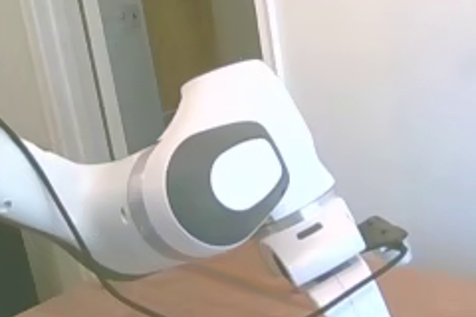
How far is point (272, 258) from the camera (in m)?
0.629
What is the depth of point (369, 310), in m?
0.581
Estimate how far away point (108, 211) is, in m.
0.590
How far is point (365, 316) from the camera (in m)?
0.580
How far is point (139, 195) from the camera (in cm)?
56.0
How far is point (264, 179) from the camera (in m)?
0.576
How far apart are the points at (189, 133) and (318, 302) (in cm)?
15.8
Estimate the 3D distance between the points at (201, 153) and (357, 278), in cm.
15.1
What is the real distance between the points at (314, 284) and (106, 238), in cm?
16.4
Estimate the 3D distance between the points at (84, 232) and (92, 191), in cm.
3.3
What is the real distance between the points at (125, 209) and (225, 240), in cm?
8.0
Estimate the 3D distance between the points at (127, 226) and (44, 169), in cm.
8.0
